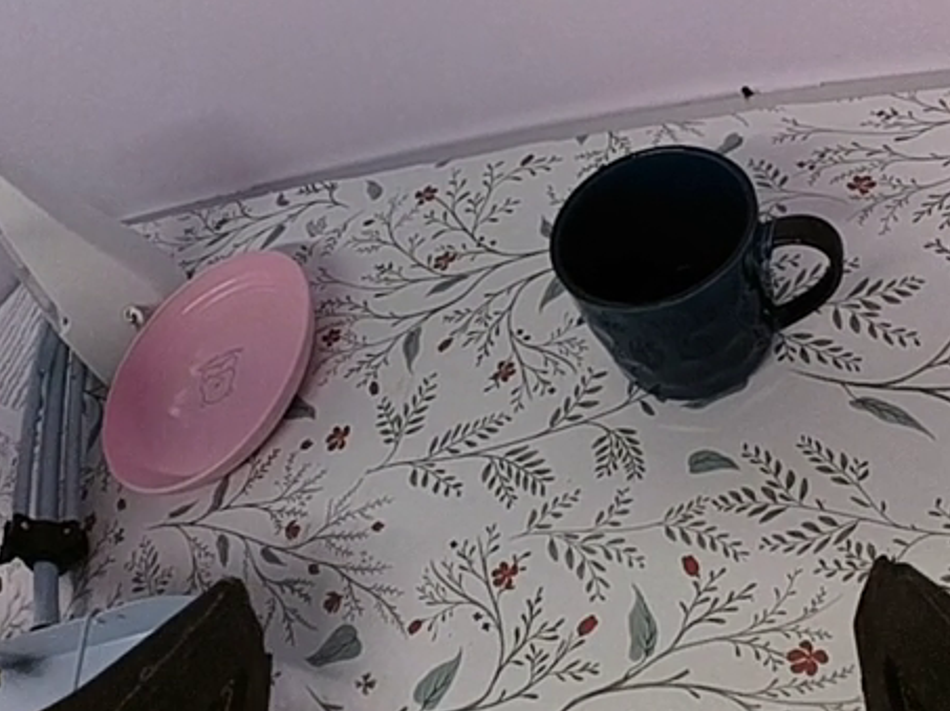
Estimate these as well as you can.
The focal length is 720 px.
Operator: Counting pixel columns from the left edge, does the dark blue mug come after the middle column?
Robot: yes
Operator: To blur out the dark blue mug for privacy, which half of the image should I blur, right or left?
Robot: right
